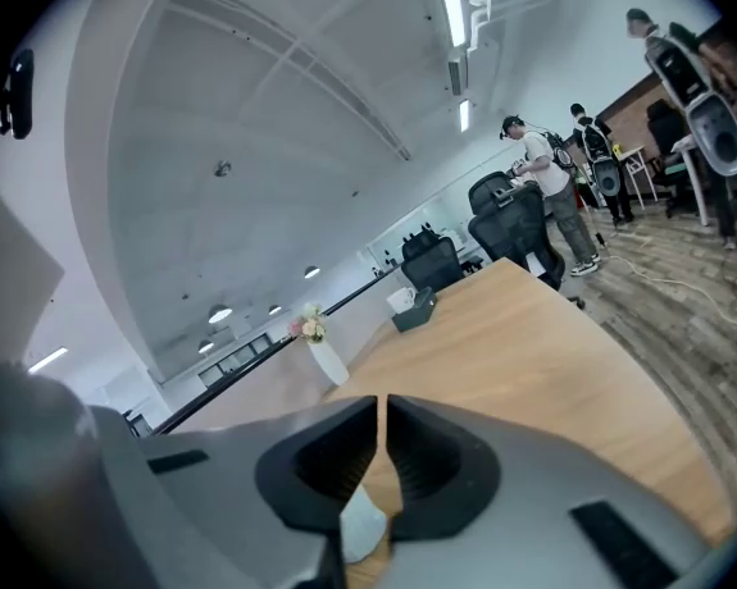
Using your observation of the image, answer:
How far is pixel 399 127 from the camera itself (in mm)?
3170

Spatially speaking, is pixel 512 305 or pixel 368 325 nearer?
pixel 512 305

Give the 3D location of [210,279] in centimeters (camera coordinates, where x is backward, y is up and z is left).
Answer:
(-397.2, 36.4, 378.0)

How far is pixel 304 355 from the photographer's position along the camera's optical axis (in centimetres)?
69.7

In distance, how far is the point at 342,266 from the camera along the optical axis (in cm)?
557.2

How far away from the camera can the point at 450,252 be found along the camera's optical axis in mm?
1496

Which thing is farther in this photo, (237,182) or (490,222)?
(237,182)

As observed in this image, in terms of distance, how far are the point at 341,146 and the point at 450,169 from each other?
2.62m

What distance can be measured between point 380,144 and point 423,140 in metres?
1.27

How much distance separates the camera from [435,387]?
36.1cm

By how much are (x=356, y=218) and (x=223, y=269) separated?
376.7 cm

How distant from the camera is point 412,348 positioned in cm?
60.2

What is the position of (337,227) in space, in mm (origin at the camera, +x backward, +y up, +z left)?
(-5497, 1970, 911)

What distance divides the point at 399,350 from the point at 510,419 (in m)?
0.47

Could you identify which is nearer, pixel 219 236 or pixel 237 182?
pixel 237 182

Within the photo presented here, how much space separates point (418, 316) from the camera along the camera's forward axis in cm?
74.5

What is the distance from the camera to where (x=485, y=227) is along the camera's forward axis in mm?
1003
